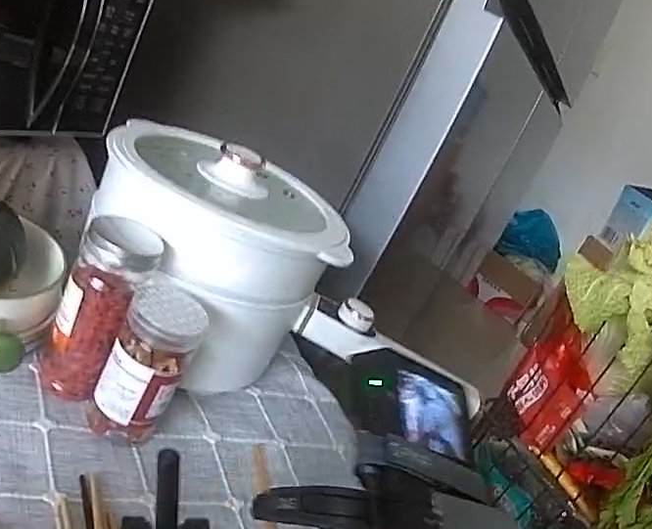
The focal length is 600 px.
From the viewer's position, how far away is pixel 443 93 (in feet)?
2.226

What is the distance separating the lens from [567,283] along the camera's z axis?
527 mm

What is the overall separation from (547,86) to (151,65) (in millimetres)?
685

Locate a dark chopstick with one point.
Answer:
(164, 495)

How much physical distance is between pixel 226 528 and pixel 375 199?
439 mm

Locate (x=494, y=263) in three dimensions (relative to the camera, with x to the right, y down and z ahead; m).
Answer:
(0.791, -0.030, 2.744)

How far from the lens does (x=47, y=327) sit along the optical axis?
0.443 m

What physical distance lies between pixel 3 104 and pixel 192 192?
0.258 metres

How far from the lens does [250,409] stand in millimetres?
558

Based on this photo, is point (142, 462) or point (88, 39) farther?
point (88, 39)

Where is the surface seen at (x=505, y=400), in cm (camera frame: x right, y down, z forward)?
(19.7, 13.4, 61.6)

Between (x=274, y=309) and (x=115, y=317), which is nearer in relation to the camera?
(x=115, y=317)

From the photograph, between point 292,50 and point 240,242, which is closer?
point 240,242

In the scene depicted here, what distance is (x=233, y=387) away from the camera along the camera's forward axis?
0.550m

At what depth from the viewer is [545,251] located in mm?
2707

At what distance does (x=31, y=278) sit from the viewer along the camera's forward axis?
1.481 ft

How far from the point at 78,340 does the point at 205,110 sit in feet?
1.610

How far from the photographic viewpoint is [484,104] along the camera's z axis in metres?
0.742
